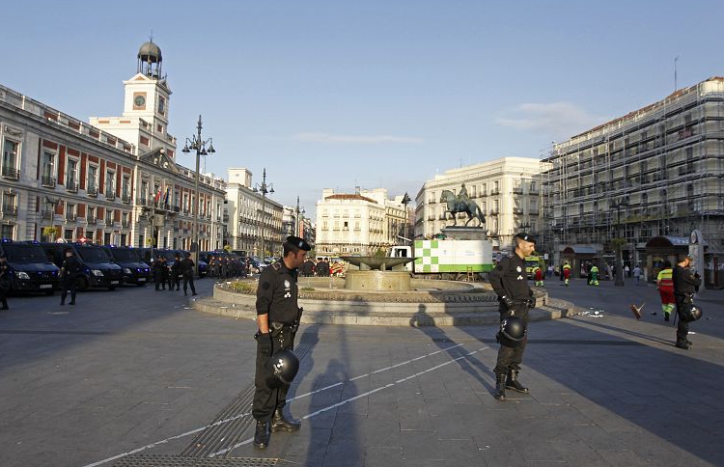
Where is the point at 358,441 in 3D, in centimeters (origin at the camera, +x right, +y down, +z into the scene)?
(-3, 178, 429)

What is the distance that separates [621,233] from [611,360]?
47.5m

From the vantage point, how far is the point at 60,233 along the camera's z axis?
1688 inches

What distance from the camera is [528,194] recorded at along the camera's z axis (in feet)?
240

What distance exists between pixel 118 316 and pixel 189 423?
366 inches

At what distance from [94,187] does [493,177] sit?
174 feet

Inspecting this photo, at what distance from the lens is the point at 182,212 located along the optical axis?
67720mm

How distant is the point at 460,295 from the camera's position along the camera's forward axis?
1477 cm

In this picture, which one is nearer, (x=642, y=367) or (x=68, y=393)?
(x=68, y=393)

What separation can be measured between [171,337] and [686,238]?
31.1m

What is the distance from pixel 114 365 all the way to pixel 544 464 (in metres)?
5.90

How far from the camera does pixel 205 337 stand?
971 centimetres

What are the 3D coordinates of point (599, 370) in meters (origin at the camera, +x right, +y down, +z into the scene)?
(3.44, 1.99, 7.25)

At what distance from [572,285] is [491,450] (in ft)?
105

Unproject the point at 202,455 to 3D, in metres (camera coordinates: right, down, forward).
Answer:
(-1.26, 1.75, 3.93)

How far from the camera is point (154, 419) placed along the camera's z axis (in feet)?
15.8

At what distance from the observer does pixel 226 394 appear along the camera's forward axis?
5740 millimetres

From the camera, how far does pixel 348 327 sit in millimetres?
11432

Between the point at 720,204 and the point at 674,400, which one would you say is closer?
the point at 674,400

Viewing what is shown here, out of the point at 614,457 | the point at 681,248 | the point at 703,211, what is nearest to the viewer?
the point at 614,457

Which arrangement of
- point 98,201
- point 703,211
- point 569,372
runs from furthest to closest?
1. point 98,201
2. point 703,211
3. point 569,372

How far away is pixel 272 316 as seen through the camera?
4412 mm
